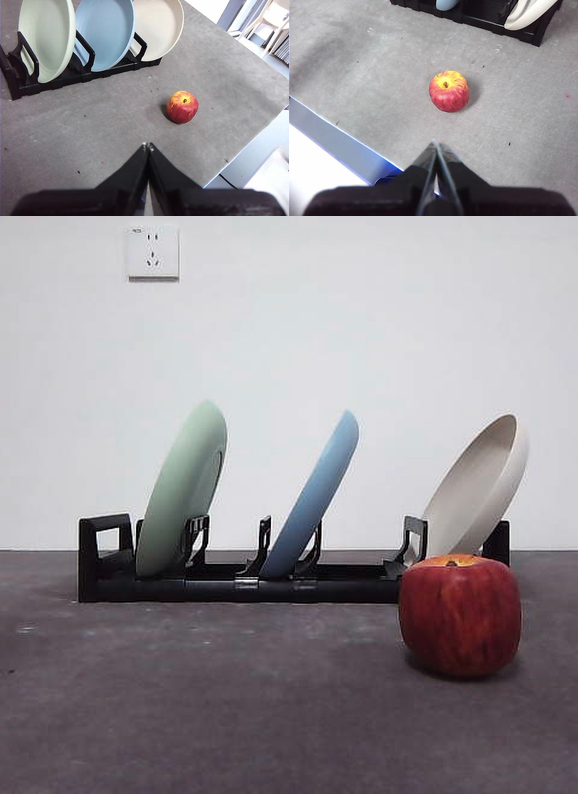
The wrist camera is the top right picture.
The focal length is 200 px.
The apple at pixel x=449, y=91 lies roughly 211 mm from the fingertips.
